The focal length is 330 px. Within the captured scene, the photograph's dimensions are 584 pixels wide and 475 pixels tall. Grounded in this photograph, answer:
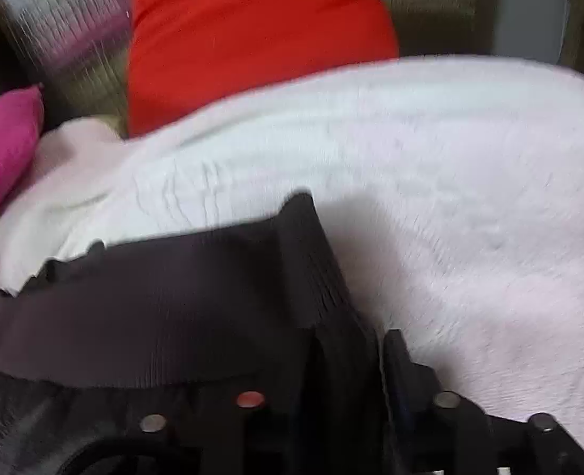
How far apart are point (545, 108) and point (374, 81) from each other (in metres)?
0.16

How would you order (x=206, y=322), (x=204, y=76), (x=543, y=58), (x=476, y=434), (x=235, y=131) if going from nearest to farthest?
1. (x=476, y=434)
2. (x=206, y=322)
3. (x=235, y=131)
4. (x=204, y=76)
5. (x=543, y=58)

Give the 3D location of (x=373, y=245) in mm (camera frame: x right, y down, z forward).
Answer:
(42, 4, 164)

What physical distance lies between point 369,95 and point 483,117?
0.326 feet

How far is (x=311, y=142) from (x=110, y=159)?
26.2 cm

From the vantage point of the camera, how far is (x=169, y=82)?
15.08 inches

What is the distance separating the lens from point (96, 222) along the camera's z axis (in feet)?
0.96

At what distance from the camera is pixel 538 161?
0.16 metres

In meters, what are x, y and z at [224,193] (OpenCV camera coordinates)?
(-0.050, -0.032, 0.233)

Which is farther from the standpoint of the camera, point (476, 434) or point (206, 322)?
point (206, 322)

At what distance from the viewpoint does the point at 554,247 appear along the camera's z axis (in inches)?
4.86

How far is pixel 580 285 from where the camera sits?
107mm

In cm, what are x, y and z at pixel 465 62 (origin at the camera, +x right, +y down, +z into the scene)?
(17.4, -19.0, 27.2)

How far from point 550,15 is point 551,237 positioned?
2.144ft

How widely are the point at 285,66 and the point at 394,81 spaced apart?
145mm

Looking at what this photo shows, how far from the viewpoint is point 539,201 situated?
0.14m

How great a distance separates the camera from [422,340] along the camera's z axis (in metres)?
0.12

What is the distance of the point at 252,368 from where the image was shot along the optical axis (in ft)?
0.45

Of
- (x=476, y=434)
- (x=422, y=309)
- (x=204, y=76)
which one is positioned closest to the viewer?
(x=476, y=434)

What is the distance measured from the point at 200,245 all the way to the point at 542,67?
14.89 inches

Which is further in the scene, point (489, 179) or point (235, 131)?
point (235, 131)

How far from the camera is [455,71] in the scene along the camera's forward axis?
259 mm
